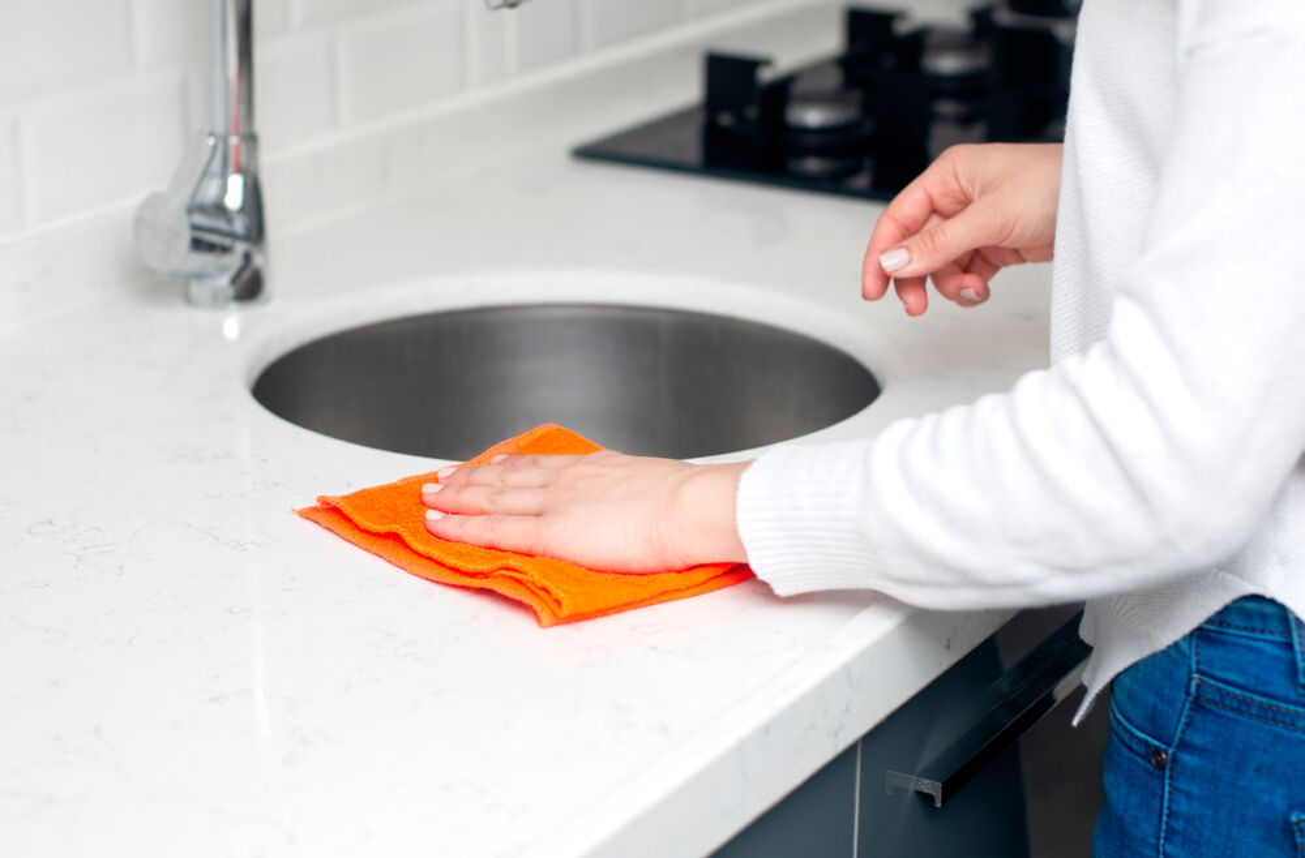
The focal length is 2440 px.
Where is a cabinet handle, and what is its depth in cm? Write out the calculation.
Location: (1005, 713)
Endpoints: (890, 792), (1081, 640)
Span in the image = √((1081 − 890)² + (792 − 640)²) = 244 px
Physical span ≈ 14.0 cm
Depth = focal length × physical span ÷ span in the image = 2440 × 14.0 ÷ 244 = 140.0 cm
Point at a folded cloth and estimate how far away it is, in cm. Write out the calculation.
Location: (508, 570)
Endpoints: (300, 511), (747, 578)
Span in the image = √((747 − 300)² + (578 − 511)²) = 452 px
Physical span ≈ 23.4 cm
Depth = focal length × physical span ÷ span in the image = 2440 × 23.4 ÷ 452 = 126.3 cm
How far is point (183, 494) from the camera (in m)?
1.353
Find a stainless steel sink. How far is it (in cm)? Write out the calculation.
Location: (567, 382)
Endpoints: (253, 387), (875, 382)
Span in the image = √((875 − 253)² + (387 − 382)²) = 622 px
Physical span ≈ 45.5 cm
Depth = focal length × physical span ÷ span in the image = 2440 × 45.5 ÷ 622 = 178.5 cm
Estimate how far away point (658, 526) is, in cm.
126.6
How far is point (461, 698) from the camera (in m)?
1.159
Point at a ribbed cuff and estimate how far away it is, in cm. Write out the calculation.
Location: (807, 517)
Endpoints: (803, 592), (809, 445)
Span in the image = √((809 − 803)² + (592 − 445)²) = 147 px
Physical span ≈ 7.5 cm
Depth = focal length × physical span ÷ span in the image = 2440 × 7.5 ÷ 147 = 124.5 cm
